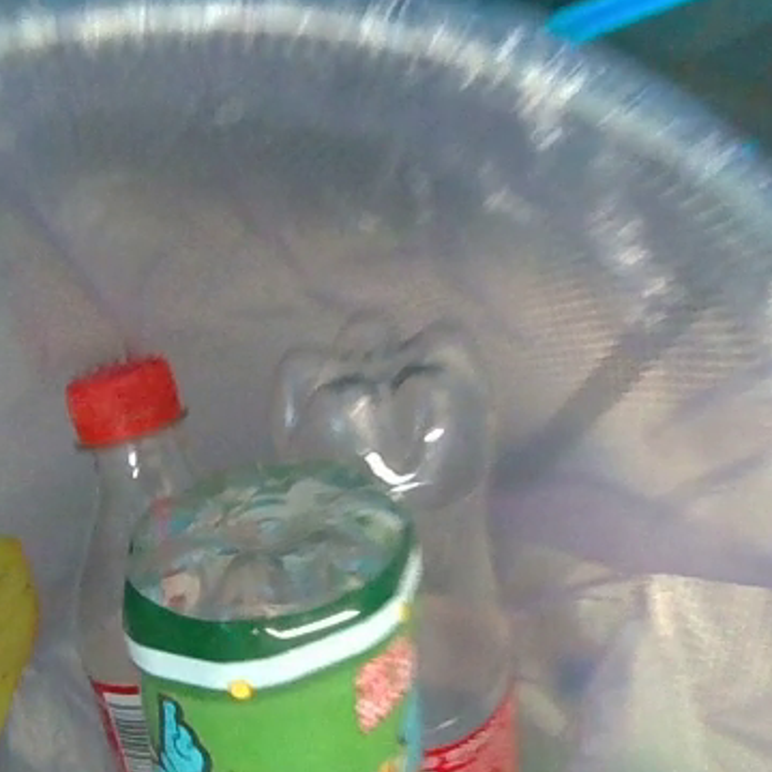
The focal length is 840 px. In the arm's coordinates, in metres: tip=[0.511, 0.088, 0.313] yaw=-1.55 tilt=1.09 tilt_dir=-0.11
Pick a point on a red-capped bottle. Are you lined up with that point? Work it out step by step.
Red-capped bottle: at (123, 412)
Where the gripper would land, going straight down: (343, 691)
Offset right in the picture ≈ -0.059 m
Offset up in the picture ≈ 0.074 m
Picture right, in the arm's axes = (cos(yaw), sin(yaw)) = (cos(-1.55), sin(-1.55)) = (0.021, -1.000)
Picture up, in the arm's axes = (-sin(yaw), cos(yaw)) = (1.000, 0.021)
Move = offset right × picture right + offset up × picture up = -0.059 × (0.021, -1.000) + 0.074 × (1.000, 0.021) = (0.073, 0.061) m
Target = tip + move = (0.511, 0.088) + (0.073, 0.061) = (0.584, 0.149) m
Length of the move = √(0.073² + 0.061²) = 0.095 m
Lined up (within 0.02 m)? 0.095 ≥ 0.02, so no
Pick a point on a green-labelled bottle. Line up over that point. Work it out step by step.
Green-labelled bottle: at (273, 627)
Where the gripper would land, going straight down: (343, 691)
Offset right in the picture ≈ -0.015 m
Offset up in the picture ≈ 0.009 m
Picture right, in the arm's axes = (cos(yaw), sin(yaw)) = (cos(-1.55), sin(-1.55)) = (0.021, -1.000)
Picture up, in the arm's axes = (-sin(yaw), cos(yaw)) = (1.000, 0.021)
Move = offset right × picture right + offset up × picture up = -0.015 × (0.021, -1.000) + 0.009 × (1.000, 0.021) = (0.009, 0.015) m
Target = tip + move = (0.511, 0.088) + (0.009, 0.015) = (0.520, 0.103) m
Length of the move = √(0.009² + 0.015²) = 0.017 m
Lined up already (within 0.02 m)? 0.017 < 0.02, so yes
